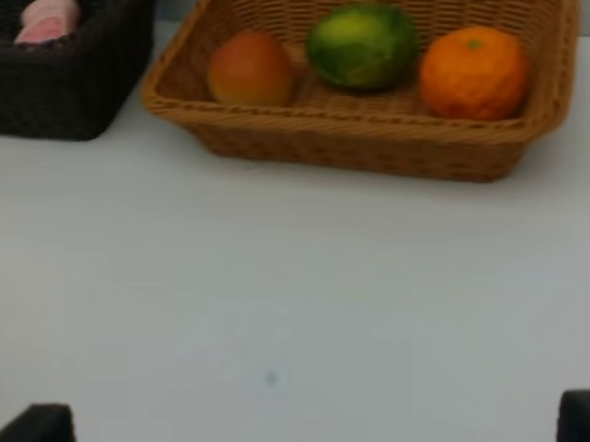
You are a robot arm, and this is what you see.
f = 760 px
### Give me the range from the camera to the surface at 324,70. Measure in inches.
Approx. 23.5 in

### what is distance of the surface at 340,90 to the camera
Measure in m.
Approx. 0.624 m

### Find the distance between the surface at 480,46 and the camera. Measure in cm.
Approx. 56.2 cm

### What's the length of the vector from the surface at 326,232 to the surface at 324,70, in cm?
Approx. 14.3 cm

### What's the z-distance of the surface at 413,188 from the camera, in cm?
Approx. 55.0 cm

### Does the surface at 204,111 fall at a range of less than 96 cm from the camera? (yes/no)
Yes

